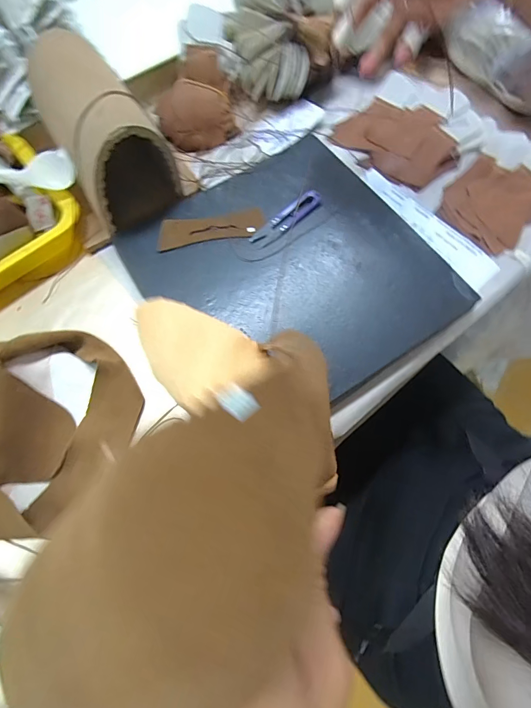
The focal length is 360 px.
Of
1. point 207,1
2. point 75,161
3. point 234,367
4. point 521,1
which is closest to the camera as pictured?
point 234,367

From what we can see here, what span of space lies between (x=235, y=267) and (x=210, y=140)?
21.8 centimetres

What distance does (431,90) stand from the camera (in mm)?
527

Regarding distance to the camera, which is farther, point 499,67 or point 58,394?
point 499,67

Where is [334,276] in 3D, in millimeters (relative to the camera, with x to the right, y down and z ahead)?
(79, -90, 415)

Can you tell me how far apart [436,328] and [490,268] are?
0.12 metres

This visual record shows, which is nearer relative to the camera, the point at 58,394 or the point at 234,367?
the point at 234,367

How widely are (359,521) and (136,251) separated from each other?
438 millimetres

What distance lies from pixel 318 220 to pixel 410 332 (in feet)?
0.56

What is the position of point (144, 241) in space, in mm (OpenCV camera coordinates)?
(-145, -136, 436)

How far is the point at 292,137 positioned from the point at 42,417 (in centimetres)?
46.7

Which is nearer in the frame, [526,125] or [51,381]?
[51,381]

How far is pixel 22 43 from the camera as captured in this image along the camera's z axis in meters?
0.47

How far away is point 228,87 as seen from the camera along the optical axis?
503 millimetres

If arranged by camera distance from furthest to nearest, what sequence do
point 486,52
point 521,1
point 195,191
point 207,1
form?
point 207,1
point 486,52
point 195,191
point 521,1

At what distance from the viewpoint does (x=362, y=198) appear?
0.45m

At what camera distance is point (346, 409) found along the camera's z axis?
38.0cm

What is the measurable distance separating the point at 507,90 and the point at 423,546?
0.57 meters

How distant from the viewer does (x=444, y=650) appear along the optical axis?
1.034 ft

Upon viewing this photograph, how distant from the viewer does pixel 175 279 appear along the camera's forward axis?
412mm

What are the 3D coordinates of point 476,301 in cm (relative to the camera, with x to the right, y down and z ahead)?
(23.3, -5.8, 40.2)

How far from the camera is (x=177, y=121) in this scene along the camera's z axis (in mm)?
482

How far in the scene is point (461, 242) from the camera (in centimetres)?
44.5
